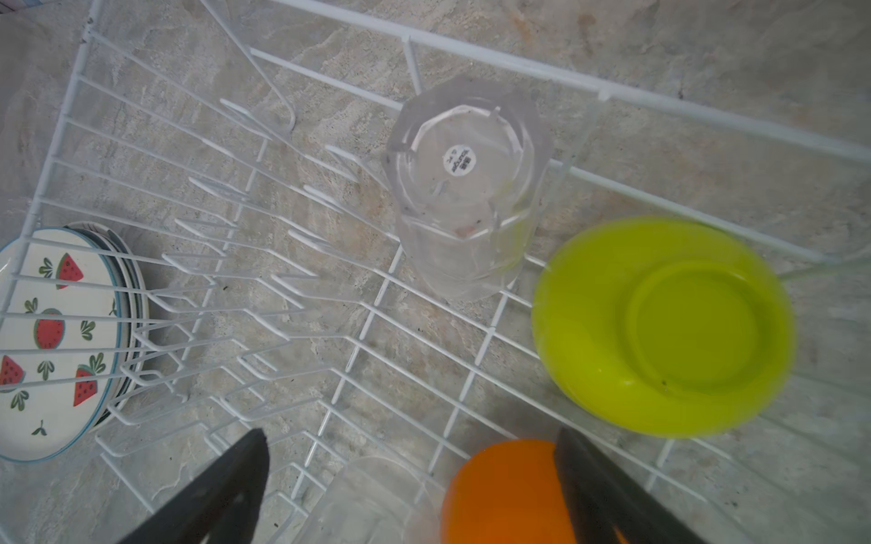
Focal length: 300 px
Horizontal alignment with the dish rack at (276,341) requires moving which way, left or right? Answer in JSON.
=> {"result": "left"}
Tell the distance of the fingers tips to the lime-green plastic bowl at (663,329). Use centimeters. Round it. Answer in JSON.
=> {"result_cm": 11}
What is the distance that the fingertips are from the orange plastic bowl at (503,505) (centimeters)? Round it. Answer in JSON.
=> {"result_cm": 10}
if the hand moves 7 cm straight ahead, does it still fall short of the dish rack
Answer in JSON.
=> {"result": true}
